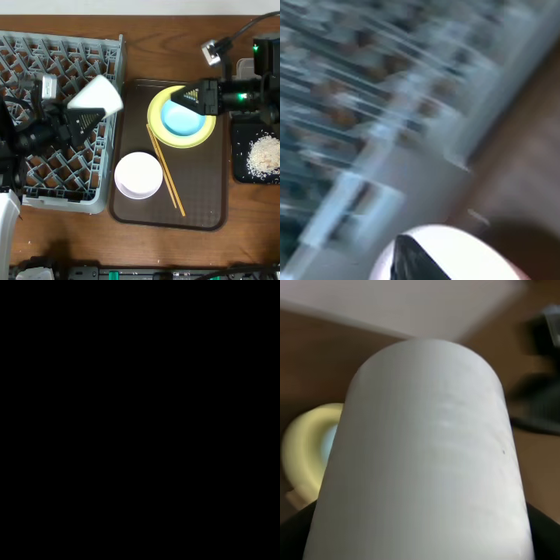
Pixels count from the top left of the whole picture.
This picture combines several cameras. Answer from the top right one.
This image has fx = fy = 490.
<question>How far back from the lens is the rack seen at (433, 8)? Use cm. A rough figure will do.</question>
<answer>about 44cm</answer>
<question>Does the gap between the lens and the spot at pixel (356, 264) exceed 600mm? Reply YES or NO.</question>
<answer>NO</answer>
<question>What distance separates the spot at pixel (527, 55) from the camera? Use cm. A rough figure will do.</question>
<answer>about 35cm</answer>
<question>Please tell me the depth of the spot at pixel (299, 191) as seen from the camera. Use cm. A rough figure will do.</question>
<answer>about 49cm</answer>
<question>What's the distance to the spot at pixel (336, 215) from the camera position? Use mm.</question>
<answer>about 339mm</answer>
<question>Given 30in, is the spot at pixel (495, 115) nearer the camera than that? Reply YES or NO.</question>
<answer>YES</answer>
